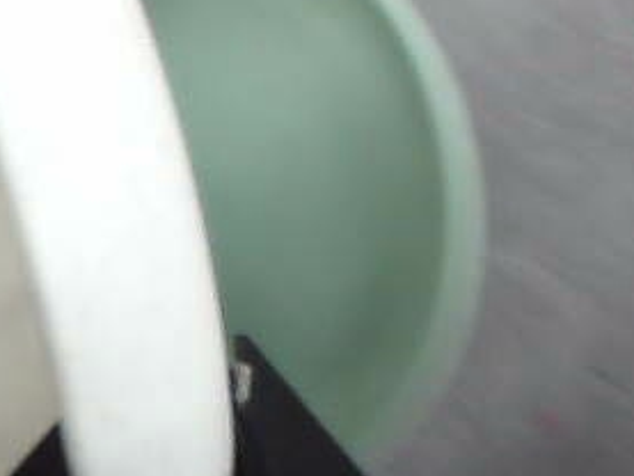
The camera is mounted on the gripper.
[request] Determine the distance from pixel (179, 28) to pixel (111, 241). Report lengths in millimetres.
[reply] about 294 mm
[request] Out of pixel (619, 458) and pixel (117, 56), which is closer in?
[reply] pixel (117, 56)
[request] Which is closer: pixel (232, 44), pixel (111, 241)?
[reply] pixel (111, 241)
